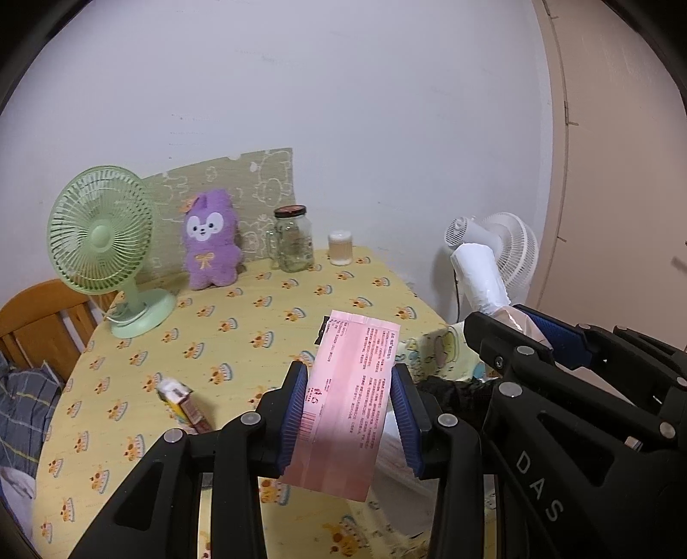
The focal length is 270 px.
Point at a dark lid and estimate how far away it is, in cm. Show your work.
Position in the image: (290, 211)
Opposite edges: (273, 213), (306, 209)
Size in the image = sqrt((306 - 273)^2 + (213 - 209)^2) = 33 px
True size: about 6.9 cm
Depth = focal length * true size / size in the image = 270 * 6.9 / 33 = 56.5 cm
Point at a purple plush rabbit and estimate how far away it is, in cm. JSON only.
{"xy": [211, 241], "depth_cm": 50.2}
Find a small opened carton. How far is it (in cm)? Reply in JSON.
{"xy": [182, 402], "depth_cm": 19.9}
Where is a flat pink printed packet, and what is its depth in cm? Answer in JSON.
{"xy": [348, 400], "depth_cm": 11.0}
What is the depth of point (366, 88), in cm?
51.6
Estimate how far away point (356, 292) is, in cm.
49.8
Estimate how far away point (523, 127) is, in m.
0.680
